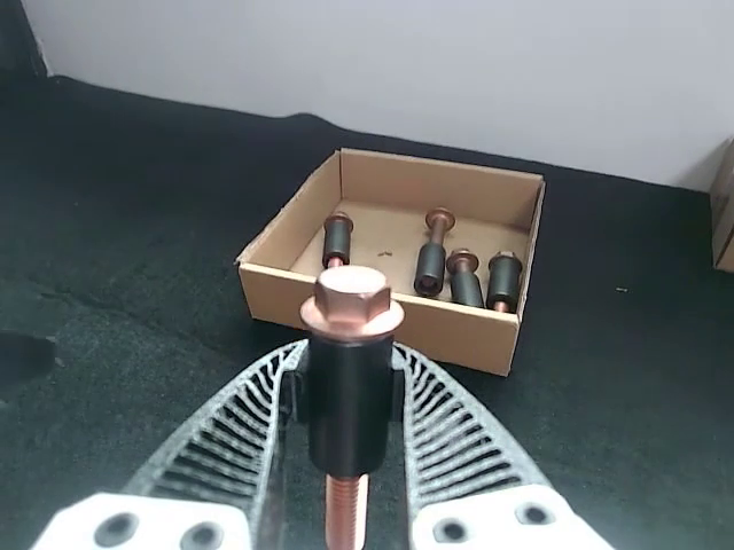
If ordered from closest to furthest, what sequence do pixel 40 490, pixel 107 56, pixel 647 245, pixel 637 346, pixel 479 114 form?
pixel 40 490, pixel 637 346, pixel 647 245, pixel 479 114, pixel 107 56

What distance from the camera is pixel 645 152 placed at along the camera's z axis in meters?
0.430

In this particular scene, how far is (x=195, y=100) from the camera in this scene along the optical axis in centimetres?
58.7

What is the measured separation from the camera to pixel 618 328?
12.12 inches

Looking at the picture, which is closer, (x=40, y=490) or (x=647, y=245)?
(x=40, y=490)

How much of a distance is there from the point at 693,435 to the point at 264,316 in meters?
0.227

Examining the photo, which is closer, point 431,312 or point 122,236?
point 431,312

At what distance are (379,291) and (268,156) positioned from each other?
1.338 feet

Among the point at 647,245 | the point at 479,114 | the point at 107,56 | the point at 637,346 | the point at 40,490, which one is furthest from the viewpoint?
the point at 107,56

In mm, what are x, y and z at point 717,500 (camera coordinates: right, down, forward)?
(152, 100, 222)

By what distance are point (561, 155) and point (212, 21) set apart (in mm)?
360

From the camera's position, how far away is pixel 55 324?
32.7cm

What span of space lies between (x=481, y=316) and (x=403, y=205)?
0.527ft

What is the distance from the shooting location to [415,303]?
0.262 metres

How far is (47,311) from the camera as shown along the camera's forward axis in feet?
1.108

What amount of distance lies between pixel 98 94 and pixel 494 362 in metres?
0.615

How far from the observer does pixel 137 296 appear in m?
0.344

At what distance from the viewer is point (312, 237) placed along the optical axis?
37.0 cm

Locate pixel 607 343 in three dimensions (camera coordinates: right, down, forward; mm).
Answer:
(140, 43, 299)

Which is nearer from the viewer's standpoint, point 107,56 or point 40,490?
point 40,490

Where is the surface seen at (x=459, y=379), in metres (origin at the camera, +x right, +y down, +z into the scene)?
(0.051, 0.060, 0.277)

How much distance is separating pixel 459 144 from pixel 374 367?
40.7 cm

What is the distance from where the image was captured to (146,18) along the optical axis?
0.552 meters
